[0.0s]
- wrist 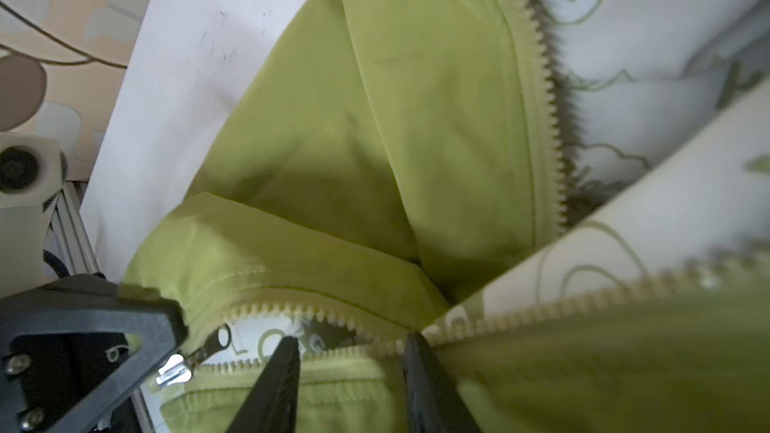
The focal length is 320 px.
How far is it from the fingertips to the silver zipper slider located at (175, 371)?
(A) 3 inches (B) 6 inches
(A)
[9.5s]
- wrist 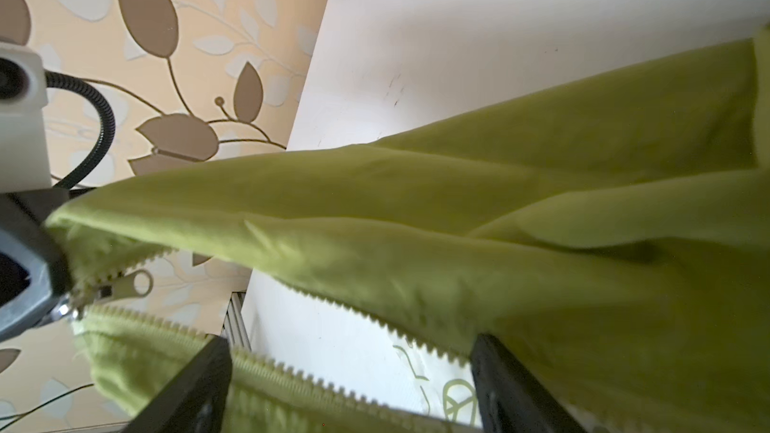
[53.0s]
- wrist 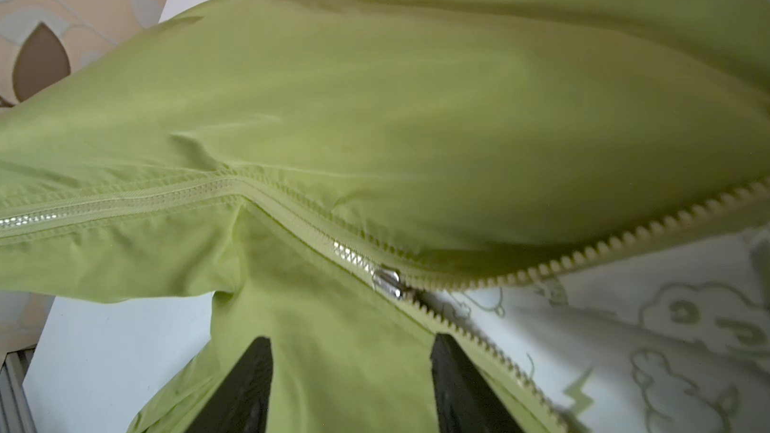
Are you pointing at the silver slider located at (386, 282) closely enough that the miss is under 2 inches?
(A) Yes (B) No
(A)
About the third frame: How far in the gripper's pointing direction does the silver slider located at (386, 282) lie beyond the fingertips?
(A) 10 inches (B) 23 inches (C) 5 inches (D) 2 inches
(D)
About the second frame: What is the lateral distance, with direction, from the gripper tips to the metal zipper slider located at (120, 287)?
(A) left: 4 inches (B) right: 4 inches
(A)
